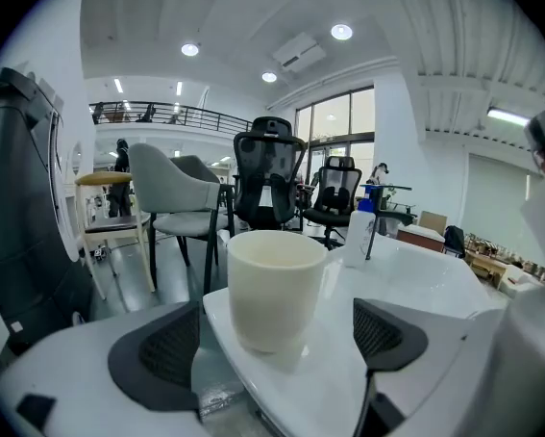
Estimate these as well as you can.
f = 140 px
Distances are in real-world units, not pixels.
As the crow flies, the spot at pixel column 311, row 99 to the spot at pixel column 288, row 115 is 1.22 m.
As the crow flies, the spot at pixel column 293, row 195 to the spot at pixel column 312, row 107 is 5.83 m.
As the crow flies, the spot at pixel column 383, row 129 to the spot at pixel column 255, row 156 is 4.01 m.
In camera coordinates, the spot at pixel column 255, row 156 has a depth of 1.01 m.
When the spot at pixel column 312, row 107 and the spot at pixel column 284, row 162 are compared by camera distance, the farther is the spot at pixel column 312, row 107.
